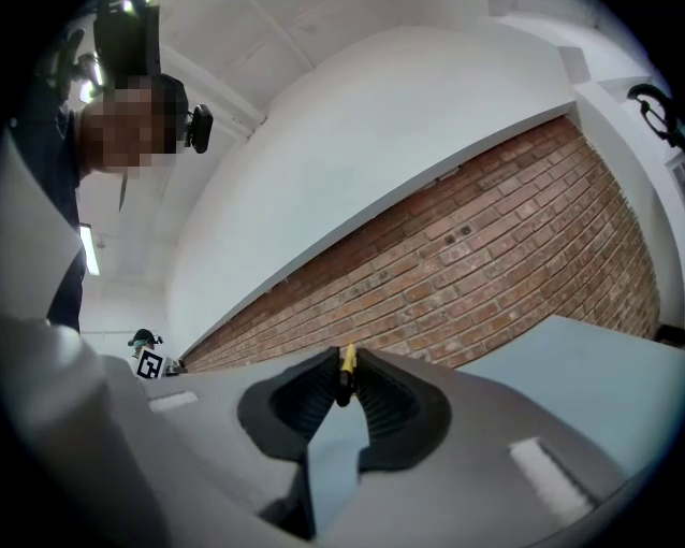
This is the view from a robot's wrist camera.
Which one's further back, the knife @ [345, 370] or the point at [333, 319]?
Given the knife @ [345, 370] and the point at [333, 319], the farther one from the lens is the point at [333, 319].

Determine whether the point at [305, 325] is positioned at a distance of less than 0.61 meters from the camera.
No.

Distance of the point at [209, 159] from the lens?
Along the camera's viewing axis, the point at [209, 159] is 1.252 meters out.

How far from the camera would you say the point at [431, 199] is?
Relative to the camera, the point at [431, 199] sits at a depth of 0.559 meters.

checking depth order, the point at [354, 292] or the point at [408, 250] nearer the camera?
Comparing the point at [354, 292] and the point at [408, 250], the smaller distance from the camera belongs to the point at [408, 250].

